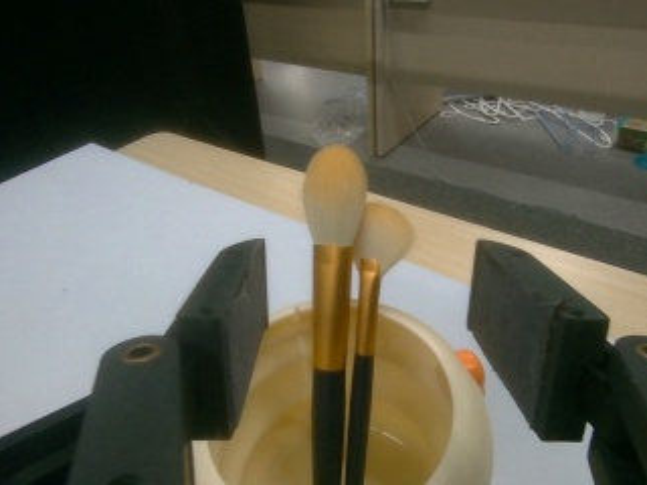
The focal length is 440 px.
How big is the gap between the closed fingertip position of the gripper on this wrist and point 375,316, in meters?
0.057

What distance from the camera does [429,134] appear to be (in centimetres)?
205.8

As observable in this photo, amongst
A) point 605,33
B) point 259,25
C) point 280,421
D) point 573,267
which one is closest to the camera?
point 280,421

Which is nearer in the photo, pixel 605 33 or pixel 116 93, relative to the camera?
pixel 116 93

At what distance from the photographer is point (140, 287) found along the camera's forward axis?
1.125 ft

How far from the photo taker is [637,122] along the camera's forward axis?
6.076 ft

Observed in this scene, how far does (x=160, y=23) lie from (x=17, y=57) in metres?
0.363

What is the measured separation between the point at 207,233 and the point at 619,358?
0.360 m

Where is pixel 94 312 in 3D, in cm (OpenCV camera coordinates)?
(-16.9, 5.2, 32.6)

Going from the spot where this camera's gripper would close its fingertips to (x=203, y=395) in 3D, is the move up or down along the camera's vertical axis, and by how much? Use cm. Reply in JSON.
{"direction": "down", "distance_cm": 1.9}

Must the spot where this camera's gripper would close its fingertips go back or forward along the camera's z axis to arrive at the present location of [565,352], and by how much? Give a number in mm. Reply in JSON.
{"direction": "back", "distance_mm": 42}

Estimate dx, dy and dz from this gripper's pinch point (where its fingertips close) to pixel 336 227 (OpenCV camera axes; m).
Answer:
(-0.005, -0.012, 0.046)

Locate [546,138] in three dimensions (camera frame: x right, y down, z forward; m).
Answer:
(1.006, -0.469, 1.956)

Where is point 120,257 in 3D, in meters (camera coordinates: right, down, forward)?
(-0.172, 0.013, 0.374)

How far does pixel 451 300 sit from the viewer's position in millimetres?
305

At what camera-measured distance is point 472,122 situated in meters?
2.125

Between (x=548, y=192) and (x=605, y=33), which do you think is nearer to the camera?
(x=605, y=33)

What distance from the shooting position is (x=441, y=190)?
66.97 inches

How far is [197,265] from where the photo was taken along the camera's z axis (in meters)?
0.358

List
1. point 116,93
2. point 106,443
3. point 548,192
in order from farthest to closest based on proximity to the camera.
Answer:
point 548,192, point 116,93, point 106,443

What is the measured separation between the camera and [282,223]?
39.5 cm

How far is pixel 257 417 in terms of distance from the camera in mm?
191

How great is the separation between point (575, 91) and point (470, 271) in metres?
1.336

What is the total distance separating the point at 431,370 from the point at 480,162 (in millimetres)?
1820

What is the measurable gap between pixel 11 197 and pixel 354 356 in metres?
0.463

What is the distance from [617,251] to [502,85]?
0.657 meters
